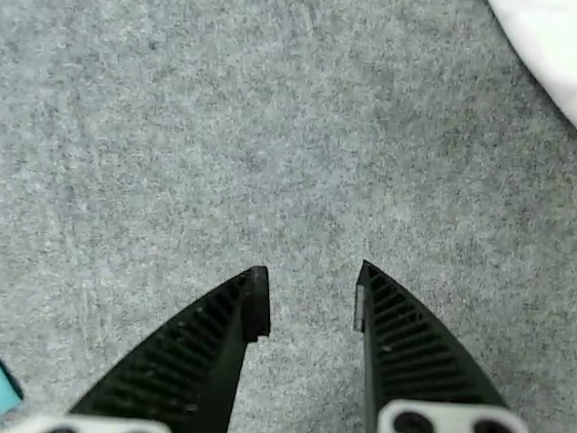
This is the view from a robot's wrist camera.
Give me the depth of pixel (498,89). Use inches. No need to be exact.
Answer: 9
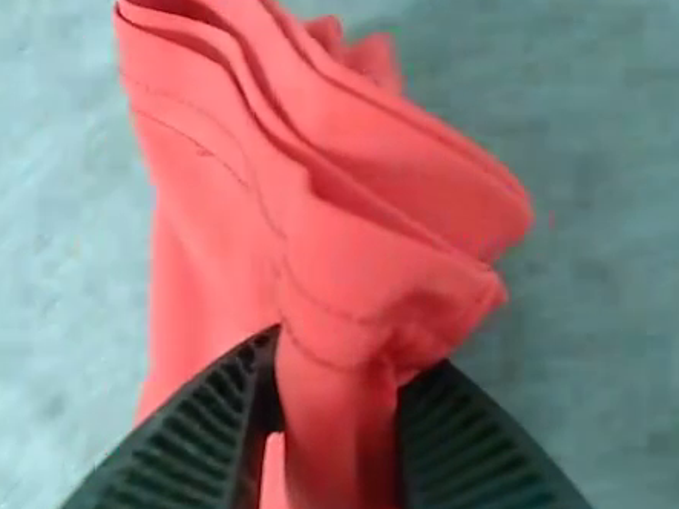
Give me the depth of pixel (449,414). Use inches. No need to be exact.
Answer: 4
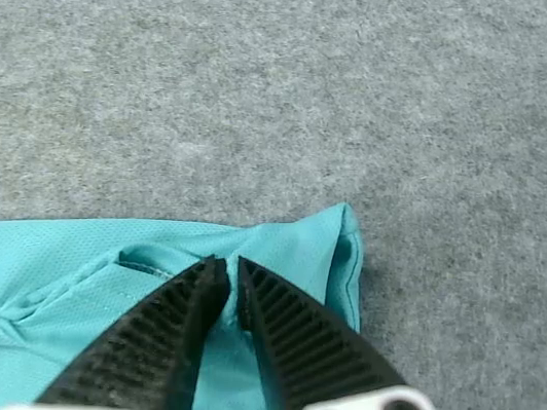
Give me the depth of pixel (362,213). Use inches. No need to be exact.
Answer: 7
